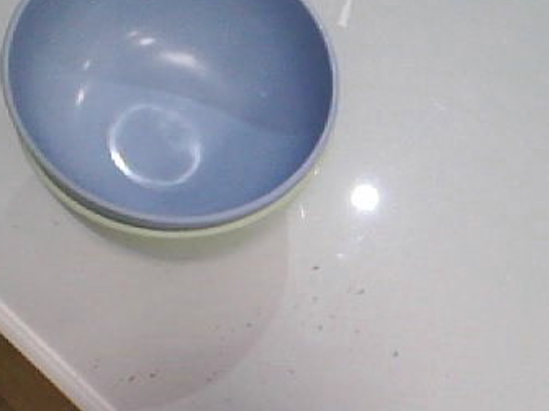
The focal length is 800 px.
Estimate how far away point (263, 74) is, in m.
0.368
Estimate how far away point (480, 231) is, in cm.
37.9
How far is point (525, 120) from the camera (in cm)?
40.6
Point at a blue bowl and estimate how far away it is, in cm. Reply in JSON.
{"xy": [169, 72], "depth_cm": 37.9}
